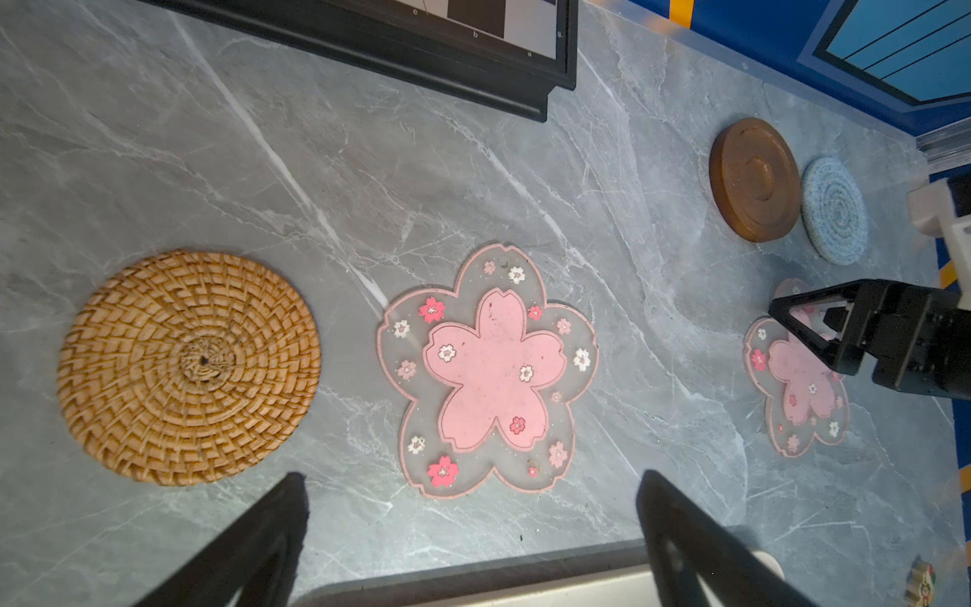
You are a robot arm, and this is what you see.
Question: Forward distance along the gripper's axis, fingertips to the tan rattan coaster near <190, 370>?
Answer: 3.0 inches

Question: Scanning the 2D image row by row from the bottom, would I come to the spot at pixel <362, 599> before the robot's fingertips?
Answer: Yes

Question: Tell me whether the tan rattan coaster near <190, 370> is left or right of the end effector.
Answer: Left

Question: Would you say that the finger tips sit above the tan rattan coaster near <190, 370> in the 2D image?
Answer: No

